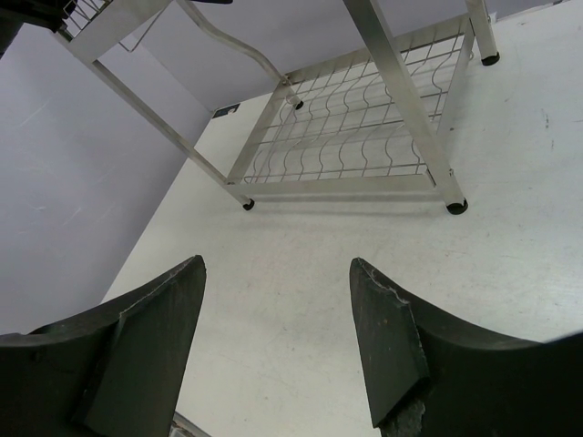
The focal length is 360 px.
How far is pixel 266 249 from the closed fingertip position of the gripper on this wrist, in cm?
44.3

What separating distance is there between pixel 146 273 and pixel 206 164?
1.073 feet

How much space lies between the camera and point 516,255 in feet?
1.177

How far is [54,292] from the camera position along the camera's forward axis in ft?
2.614

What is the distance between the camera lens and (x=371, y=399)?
0.357 feet

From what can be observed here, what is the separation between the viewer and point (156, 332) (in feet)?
0.309

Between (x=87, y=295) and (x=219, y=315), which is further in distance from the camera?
(x=87, y=295)

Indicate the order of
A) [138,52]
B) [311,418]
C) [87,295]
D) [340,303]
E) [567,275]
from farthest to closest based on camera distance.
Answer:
[138,52]
[87,295]
[340,303]
[311,418]
[567,275]

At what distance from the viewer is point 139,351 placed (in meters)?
0.084

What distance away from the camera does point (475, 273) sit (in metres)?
0.373

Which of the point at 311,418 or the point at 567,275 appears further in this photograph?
the point at 311,418

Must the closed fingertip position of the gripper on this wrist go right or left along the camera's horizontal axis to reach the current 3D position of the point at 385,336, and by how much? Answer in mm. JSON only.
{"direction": "right", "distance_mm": 31}

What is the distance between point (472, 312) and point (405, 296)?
30.4cm

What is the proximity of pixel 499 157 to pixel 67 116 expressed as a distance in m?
0.872

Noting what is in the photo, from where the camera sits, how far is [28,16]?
1.255 ft

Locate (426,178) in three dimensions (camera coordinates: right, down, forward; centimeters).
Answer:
(14.9, -5.0, 39.3)

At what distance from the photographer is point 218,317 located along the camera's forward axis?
0.571 m

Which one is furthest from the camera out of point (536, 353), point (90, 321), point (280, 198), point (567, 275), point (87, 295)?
point (87, 295)

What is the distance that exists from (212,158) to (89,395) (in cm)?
86.6

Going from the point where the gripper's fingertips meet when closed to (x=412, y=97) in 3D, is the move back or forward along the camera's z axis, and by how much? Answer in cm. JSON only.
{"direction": "forward", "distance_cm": 16.1}

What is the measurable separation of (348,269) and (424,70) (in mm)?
373

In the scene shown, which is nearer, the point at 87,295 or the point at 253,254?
the point at 253,254

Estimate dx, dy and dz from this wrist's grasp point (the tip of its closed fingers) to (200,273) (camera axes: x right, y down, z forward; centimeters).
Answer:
(-2.9, 0.3, -0.9)

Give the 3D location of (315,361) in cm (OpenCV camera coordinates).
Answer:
(2.9, 16.6, 42.7)

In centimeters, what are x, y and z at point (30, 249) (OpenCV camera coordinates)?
(-56.5, 5.6, 76.2)

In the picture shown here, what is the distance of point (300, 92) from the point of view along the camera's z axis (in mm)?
801

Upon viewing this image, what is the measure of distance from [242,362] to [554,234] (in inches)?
15.75
